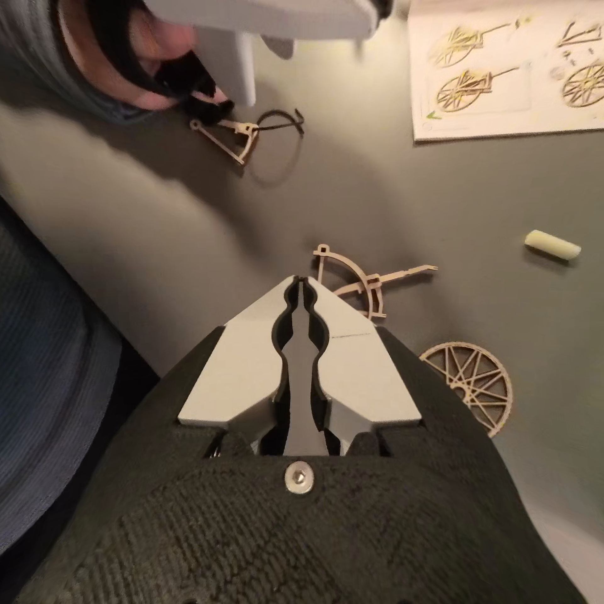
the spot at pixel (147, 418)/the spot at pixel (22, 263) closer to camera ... The spot at pixel (147, 418).
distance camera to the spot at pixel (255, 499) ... 1.9 inches.
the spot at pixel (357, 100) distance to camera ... 6.8 inches.
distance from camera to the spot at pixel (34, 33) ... 5.3 inches.
